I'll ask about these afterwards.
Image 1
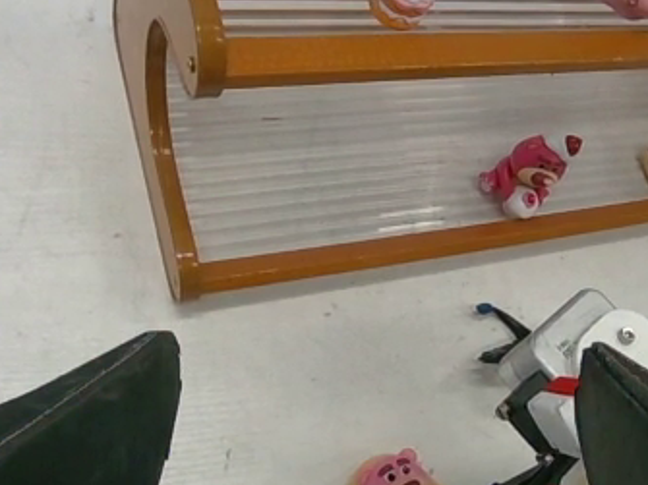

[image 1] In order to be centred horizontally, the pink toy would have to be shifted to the left.
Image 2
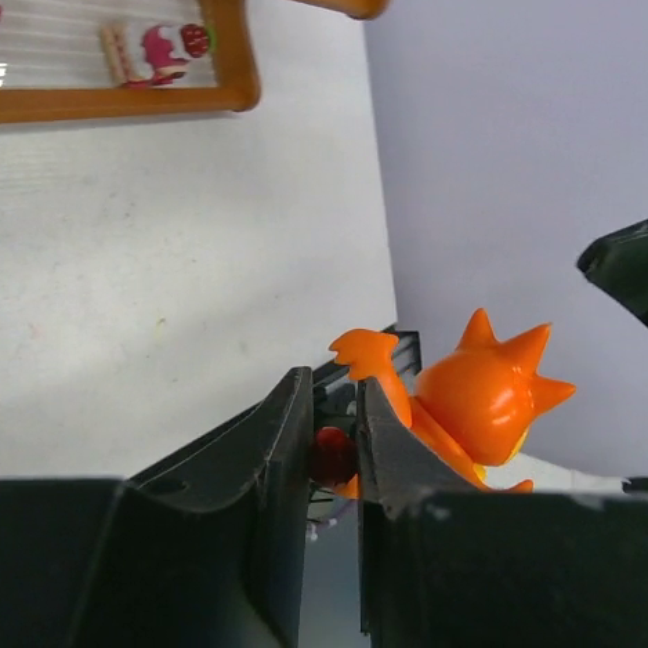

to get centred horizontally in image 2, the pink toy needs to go right.
